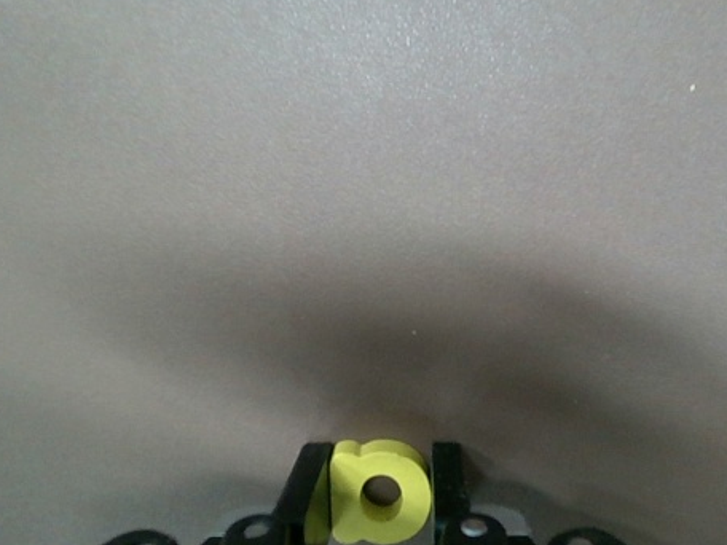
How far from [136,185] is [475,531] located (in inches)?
4.25

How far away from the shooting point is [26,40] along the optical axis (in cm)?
14.7

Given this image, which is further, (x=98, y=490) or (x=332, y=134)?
(x=98, y=490)

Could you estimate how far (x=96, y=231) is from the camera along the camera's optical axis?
6.06 inches

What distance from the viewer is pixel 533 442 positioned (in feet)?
0.500

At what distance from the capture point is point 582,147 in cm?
13.8

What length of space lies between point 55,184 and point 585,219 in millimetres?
127

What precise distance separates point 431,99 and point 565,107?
0.031m

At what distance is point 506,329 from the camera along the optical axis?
5.82 inches

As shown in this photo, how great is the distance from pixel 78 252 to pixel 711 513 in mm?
170

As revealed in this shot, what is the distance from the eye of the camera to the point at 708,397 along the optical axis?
0.146m

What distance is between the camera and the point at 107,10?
5.68 inches

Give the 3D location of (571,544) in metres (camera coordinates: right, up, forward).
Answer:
(0.037, -0.048, 0.109)

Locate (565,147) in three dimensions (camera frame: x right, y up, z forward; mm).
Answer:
(47, 29, 139)

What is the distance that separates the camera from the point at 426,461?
0.156 meters

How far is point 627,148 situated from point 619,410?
6.4cm

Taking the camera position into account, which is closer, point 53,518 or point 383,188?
point 383,188

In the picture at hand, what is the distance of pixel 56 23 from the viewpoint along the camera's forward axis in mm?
146

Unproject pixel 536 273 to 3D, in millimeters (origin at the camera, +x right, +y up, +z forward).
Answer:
(41, 0, 145)

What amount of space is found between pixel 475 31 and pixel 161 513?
0.143 meters
